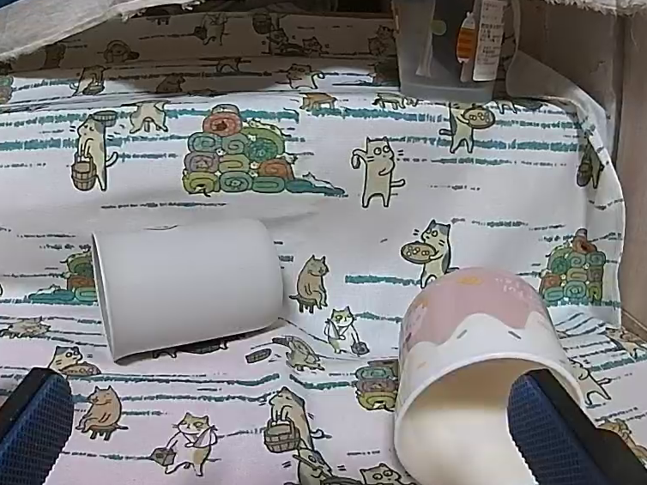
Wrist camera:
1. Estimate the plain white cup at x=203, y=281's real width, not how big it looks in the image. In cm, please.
7.1 centimetres
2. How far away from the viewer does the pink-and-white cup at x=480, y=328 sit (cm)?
20.2 centimetres
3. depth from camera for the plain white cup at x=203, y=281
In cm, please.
30.6 centimetres
